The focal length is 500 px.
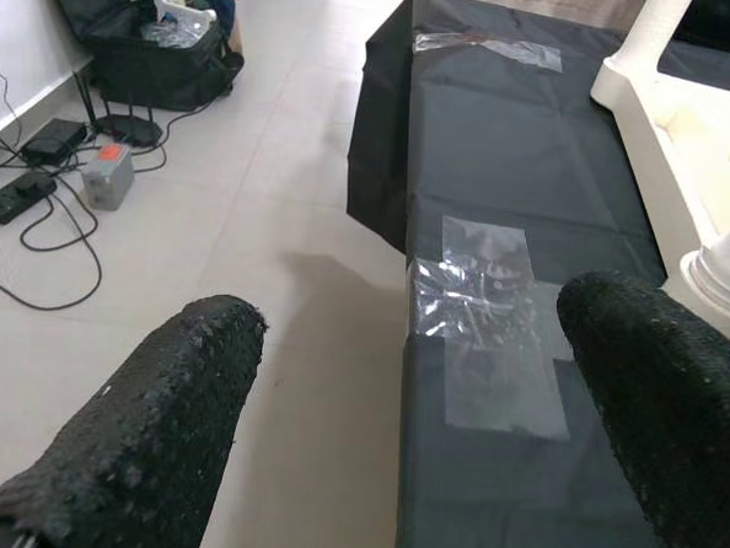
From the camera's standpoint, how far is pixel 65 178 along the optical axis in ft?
4.455

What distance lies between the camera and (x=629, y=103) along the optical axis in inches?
19.07

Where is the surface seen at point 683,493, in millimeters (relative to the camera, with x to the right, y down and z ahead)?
(43, 29, 66)

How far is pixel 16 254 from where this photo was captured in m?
1.146

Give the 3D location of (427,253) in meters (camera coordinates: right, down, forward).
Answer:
(0.043, -0.014, 0.347)

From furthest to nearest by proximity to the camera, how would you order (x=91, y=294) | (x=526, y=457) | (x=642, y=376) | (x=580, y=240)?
(x=91, y=294)
(x=580, y=240)
(x=526, y=457)
(x=642, y=376)

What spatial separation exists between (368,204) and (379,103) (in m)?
0.218

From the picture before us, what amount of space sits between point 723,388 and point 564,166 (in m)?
0.433

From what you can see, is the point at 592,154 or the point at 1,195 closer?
the point at 592,154

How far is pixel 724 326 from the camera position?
268 mm

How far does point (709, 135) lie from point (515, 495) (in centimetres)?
36.0

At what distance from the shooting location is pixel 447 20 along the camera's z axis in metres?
0.677

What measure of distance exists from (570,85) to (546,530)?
0.518 metres

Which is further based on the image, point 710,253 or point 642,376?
point 710,253

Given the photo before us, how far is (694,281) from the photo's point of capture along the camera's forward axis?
28.5 cm

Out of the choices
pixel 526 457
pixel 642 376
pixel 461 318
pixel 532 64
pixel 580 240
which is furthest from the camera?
pixel 532 64

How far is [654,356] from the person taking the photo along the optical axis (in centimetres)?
7.3

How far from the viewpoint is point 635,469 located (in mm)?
77

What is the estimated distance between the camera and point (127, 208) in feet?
4.306

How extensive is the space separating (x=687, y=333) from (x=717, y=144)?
0.429 metres

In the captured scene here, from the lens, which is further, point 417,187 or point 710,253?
point 417,187

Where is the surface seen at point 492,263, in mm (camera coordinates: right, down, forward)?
(88, -8, 348)

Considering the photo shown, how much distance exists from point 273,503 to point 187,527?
2.861ft
